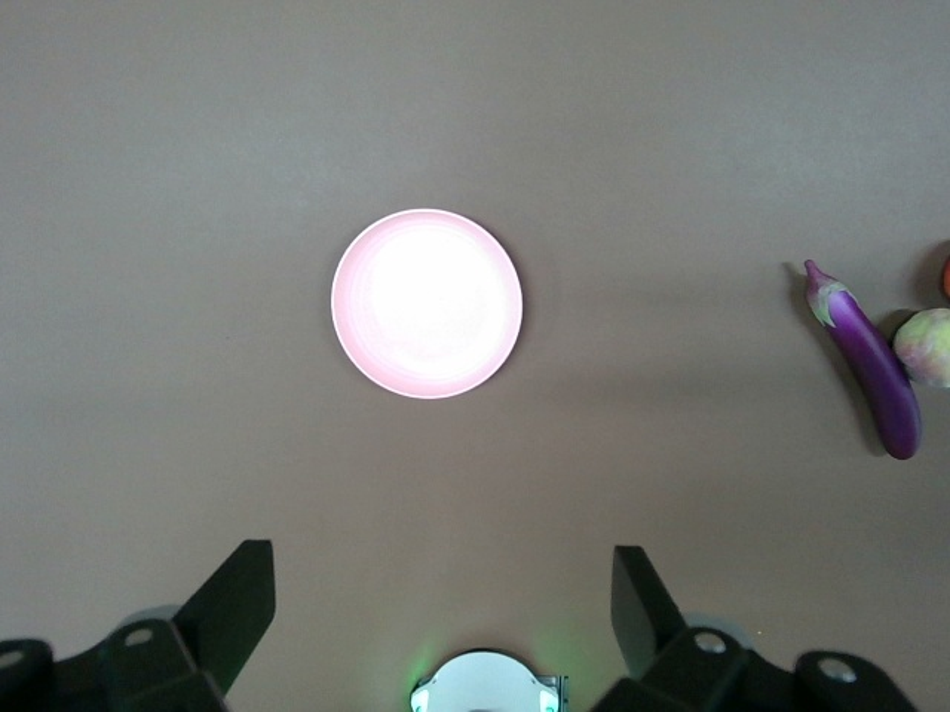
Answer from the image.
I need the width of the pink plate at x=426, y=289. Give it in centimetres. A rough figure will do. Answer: Around 20 centimetres, I'd say.
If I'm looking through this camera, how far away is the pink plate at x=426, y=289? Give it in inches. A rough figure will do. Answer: Roughly 24 inches from the viewpoint.
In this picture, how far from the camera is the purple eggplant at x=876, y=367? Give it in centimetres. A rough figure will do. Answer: The camera is 58 centimetres from the purple eggplant at x=876, y=367.
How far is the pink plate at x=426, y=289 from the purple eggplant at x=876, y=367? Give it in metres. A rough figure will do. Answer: approx 0.47 metres
